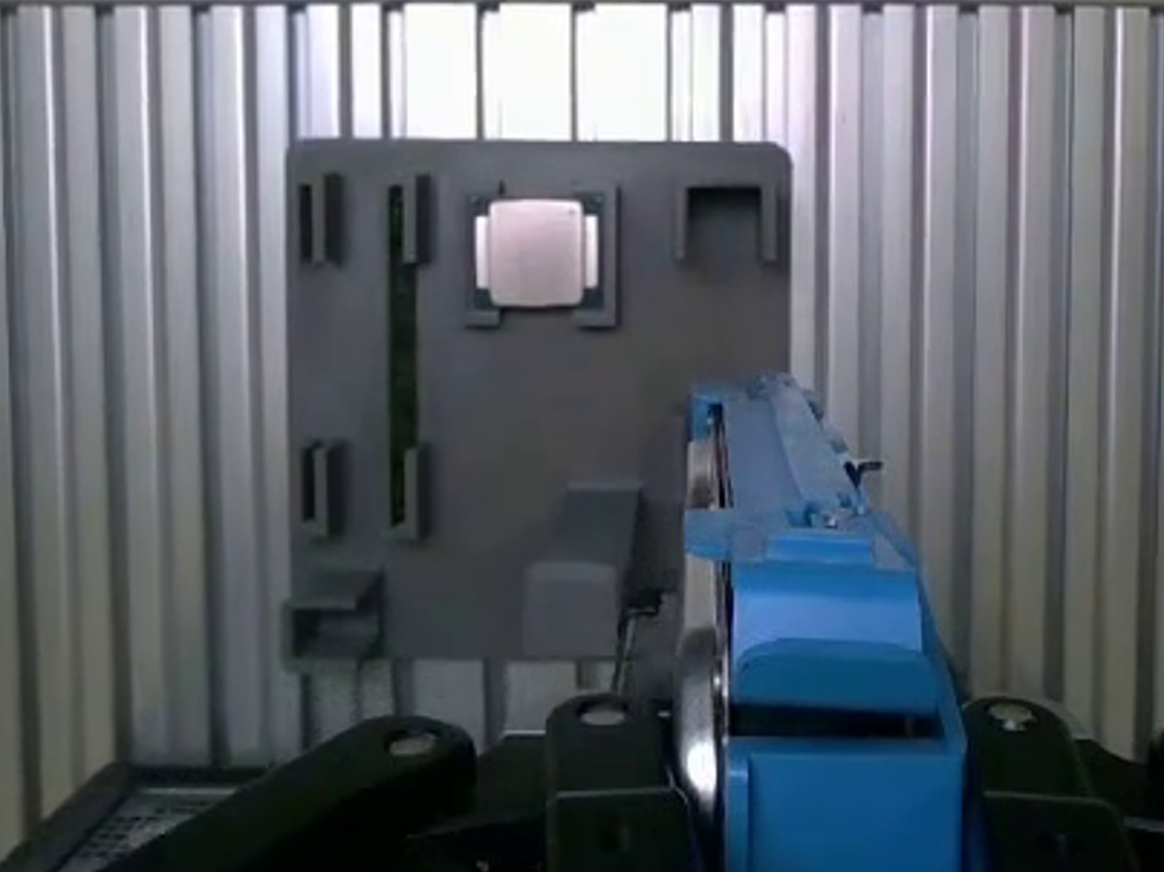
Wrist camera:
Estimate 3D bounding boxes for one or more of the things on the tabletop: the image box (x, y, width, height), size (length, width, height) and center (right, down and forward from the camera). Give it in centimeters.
- gray plastic board: [283, 141, 508, 526], [20.8, 20.0, 14.2], [-2.2, -0.5, 40.9] cm

